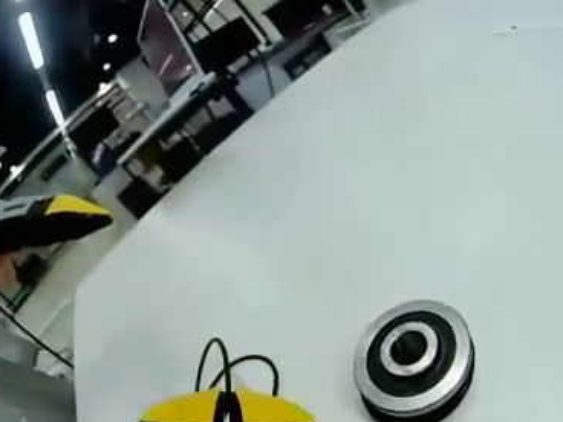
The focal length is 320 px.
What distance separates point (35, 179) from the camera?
3570 millimetres

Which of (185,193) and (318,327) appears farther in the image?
(185,193)

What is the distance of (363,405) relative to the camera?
103 millimetres

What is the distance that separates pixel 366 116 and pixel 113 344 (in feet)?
1.052

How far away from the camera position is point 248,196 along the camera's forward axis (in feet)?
1.049

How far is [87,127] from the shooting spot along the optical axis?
2937 millimetres

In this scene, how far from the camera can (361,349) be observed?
0.105m

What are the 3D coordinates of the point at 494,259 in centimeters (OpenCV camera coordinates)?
(9.5, 1.9, 11.8)

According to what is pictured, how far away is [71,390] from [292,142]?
362mm

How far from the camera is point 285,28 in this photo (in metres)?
2.710

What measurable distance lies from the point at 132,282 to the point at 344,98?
33.8 centimetres

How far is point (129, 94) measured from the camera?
3800mm

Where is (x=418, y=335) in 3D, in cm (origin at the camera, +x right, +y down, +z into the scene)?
(4.7, 4.0, 9.5)

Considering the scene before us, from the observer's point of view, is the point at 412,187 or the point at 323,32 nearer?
the point at 412,187

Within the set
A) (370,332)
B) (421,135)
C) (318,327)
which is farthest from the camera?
(421,135)

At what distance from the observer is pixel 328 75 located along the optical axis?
549mm

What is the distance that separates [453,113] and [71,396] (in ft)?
1.375

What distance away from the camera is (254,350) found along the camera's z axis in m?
0.156

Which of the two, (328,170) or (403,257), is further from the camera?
(328,170)

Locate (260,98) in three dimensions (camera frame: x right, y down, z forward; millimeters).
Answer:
(-112, -701, 1933)

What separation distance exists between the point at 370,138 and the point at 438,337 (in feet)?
0.678

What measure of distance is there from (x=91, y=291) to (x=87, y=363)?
0.593ft

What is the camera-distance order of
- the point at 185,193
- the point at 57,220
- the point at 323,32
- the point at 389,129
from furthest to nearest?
the point at 323,32
the point at 185,193
the point at 389,129
the point at 57,220
